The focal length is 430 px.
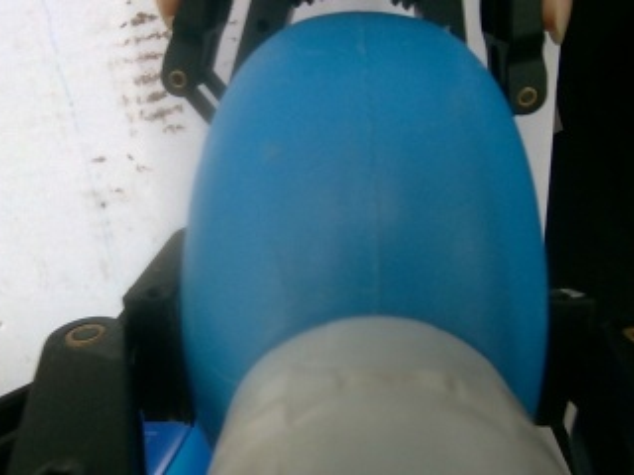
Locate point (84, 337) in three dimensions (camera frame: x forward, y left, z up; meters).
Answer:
(0.070, 0.039, -0.017)

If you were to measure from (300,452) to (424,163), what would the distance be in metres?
0.045

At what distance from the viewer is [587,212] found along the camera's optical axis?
1.286 feet

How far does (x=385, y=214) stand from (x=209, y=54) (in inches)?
3.35

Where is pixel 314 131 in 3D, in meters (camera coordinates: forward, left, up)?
(0.068, 0.001, 0.017)

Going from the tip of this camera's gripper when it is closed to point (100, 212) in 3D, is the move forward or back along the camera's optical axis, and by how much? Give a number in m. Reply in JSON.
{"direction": "forward", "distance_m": 0.184}

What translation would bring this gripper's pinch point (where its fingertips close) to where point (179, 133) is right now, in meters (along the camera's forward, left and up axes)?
(0.162, 0.094, 0.075)

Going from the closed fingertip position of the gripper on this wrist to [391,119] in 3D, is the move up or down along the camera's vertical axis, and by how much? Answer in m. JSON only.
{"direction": "up", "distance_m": 0.026}

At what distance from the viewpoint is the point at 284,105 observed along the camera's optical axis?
0.069 meters

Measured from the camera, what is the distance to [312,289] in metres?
0.065

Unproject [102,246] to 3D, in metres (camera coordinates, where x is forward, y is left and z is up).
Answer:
(0.306, 0.157, -0.007)

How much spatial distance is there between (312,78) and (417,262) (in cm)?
3.4

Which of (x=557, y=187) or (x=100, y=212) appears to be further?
(x=557, y=187)

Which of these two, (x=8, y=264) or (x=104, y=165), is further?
(x=8, y=264)

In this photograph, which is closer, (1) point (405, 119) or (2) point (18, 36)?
(1) point (405, 119)

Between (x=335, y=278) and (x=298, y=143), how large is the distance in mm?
22

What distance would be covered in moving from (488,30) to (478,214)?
76 mm

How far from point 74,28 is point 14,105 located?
0.069m

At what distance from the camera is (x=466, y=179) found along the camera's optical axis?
0.068 meters

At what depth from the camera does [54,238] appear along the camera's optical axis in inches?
12.09

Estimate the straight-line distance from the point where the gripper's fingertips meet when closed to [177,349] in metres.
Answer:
0.049

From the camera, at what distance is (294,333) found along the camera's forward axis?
6.5 cm

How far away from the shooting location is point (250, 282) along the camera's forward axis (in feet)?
0.220

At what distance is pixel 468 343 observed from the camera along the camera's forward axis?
2.64 inches

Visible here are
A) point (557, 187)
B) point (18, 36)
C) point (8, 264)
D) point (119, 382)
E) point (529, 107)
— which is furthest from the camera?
point (557, 187)

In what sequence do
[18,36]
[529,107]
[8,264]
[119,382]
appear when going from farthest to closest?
[8,264], [18,36], [529,107], [119,382]

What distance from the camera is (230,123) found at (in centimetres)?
7.2
